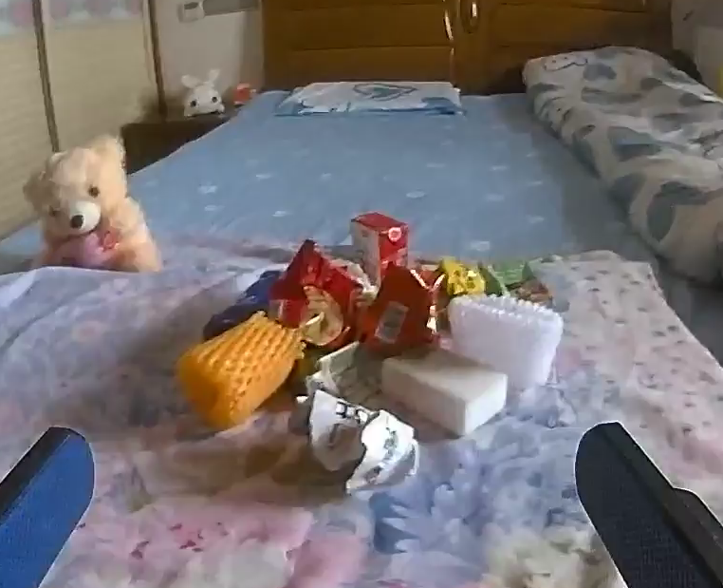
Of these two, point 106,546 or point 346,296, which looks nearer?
point 106,546

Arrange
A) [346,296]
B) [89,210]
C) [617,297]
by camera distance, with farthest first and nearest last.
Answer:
[89,210] > [617,297] > [346,296]

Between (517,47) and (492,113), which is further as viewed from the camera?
(517,47)

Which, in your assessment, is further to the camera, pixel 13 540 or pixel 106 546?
pixel 106 546

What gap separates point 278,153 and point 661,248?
1.03 meters

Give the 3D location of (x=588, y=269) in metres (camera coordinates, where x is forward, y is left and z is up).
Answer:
(0.603, -0.247, 0.025)

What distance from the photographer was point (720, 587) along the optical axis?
0.201 feet

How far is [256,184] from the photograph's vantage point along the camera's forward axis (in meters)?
1.25

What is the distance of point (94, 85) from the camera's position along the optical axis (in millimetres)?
2122

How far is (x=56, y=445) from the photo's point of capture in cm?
9.3

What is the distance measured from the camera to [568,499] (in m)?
0.32

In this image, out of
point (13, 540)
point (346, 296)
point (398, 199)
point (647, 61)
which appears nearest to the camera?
point (13, 540)

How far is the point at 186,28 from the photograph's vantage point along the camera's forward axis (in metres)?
2.47

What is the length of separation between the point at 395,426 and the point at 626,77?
1.96 m

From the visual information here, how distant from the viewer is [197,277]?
62.7cm

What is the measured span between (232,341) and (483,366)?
0.564 ft

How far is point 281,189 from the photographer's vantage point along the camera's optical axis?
3.957 feet

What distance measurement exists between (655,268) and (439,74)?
177.7 cm

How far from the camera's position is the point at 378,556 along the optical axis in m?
0.29

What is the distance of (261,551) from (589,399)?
251 millimetres

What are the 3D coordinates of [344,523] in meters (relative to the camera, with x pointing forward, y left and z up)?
(0.311, 0.008, -0.129)

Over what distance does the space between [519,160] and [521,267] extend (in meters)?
0.91

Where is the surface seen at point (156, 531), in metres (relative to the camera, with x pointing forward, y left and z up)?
(0.303, 0.116, -0.138)
